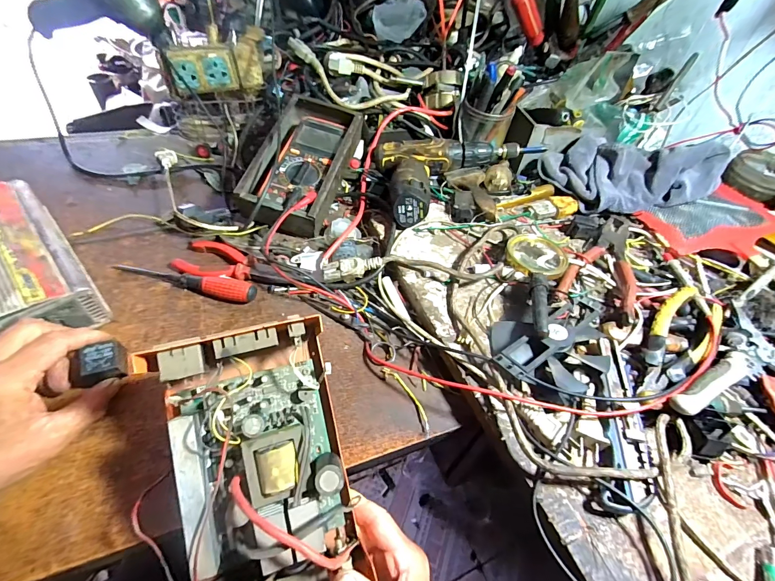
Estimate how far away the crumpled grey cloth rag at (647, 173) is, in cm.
53.1
